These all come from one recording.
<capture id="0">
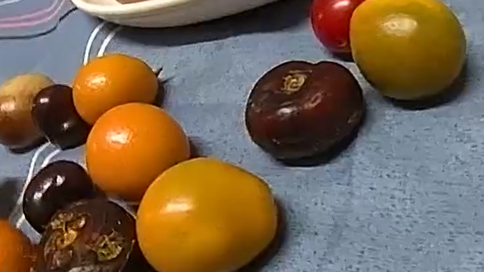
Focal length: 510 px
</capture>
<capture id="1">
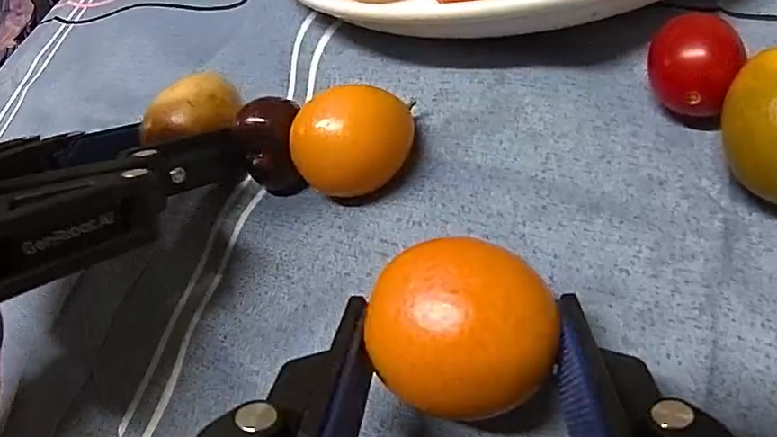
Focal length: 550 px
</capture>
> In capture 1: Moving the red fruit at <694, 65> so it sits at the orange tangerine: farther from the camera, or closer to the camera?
closer
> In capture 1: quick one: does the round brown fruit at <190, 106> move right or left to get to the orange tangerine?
right
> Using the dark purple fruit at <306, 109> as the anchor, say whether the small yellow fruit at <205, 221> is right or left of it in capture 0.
left
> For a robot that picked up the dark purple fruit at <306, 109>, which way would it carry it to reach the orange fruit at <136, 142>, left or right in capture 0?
left
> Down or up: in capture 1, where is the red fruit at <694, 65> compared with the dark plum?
up
